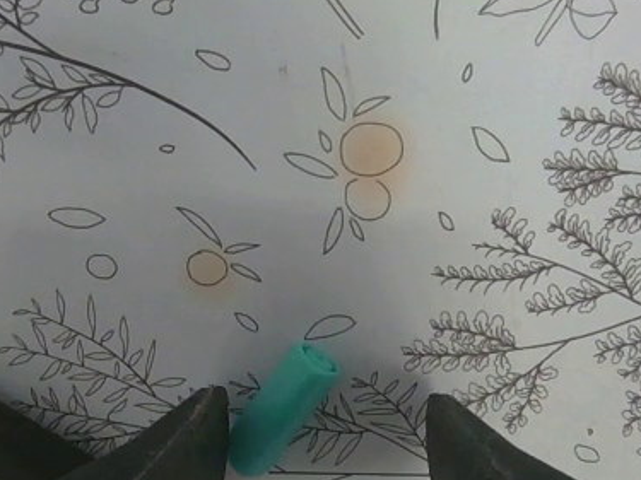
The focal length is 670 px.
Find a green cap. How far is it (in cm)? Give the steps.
Location: (267, 426)
Endpoints: (236, 468), (323, 352)
Size in pixels = √((323 − 236)² + (468 − 352)²) = 145 px
Physical size ≈ 3.2 cm
Distance = focal length × physical size ÷ size in pixels = 670 × 3.2 ÷ 145 = 14.8 cm
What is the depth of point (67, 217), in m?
0.139
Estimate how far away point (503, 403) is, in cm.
15.4
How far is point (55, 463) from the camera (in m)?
0.146
